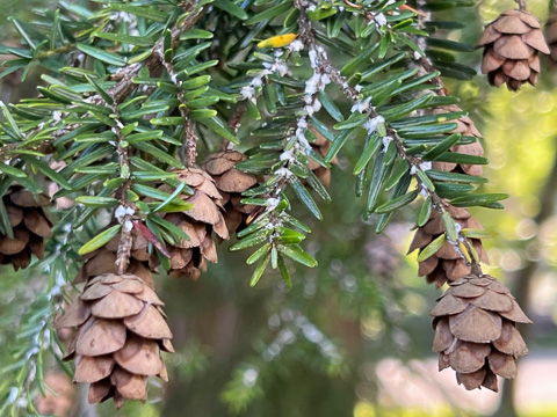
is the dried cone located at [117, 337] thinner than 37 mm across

Yep.

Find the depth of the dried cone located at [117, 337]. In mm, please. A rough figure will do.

125

